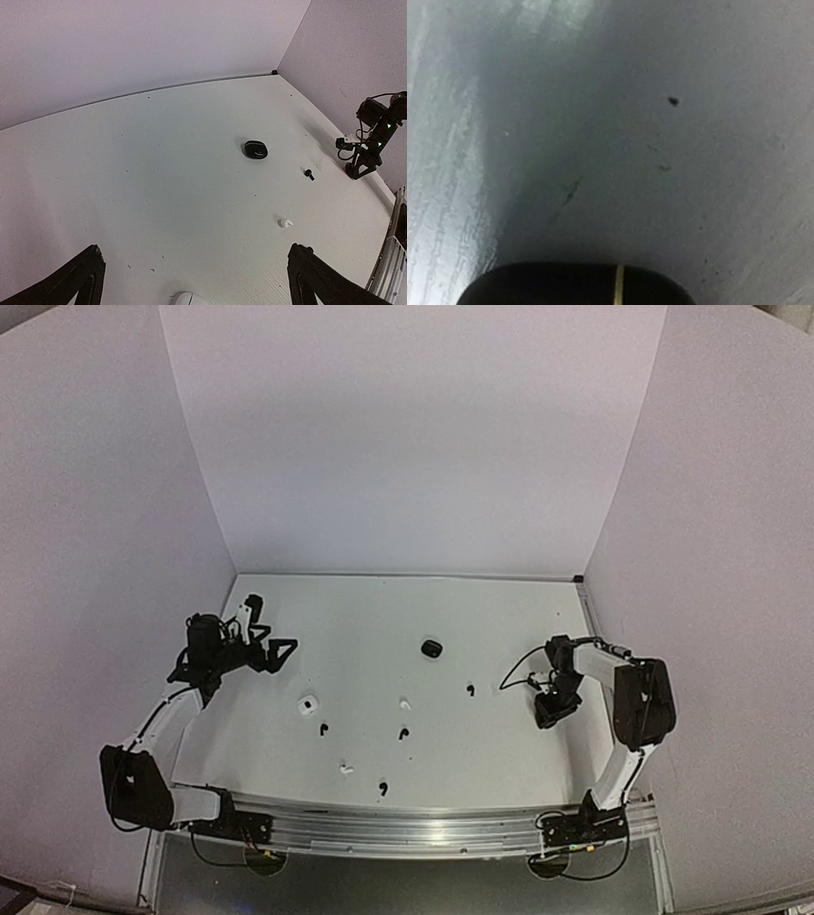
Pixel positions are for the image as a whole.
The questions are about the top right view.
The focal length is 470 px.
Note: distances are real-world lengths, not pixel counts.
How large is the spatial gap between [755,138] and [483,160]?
0.041 m

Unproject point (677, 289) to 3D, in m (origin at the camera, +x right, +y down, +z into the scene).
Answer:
(0.012, 0.025, 0.082)

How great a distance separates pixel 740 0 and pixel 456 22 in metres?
0.037

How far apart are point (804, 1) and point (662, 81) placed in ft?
0.071

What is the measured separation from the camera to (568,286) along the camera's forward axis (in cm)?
7.6

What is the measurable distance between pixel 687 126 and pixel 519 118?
0.079 feet

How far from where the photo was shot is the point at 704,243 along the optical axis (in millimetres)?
79

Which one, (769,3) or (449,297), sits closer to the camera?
(769,3)

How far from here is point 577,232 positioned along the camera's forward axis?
0.258ft

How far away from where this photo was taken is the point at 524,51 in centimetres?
6.0

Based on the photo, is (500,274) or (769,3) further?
(500,274)

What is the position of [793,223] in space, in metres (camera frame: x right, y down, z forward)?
(0.031, 0.012, 0.075)

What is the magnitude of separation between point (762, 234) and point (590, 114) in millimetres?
37

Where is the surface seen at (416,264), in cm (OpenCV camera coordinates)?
(-3.9, 2.3, 8.7)

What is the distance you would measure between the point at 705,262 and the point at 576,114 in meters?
0.037

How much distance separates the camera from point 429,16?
0.188 feet

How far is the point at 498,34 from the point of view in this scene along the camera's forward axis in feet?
0.192

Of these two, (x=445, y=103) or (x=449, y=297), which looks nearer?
(x=445, y=103)

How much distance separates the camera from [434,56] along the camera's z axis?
0.199 feet

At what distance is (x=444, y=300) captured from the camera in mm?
93

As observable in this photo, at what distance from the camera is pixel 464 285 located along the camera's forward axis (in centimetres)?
9.0
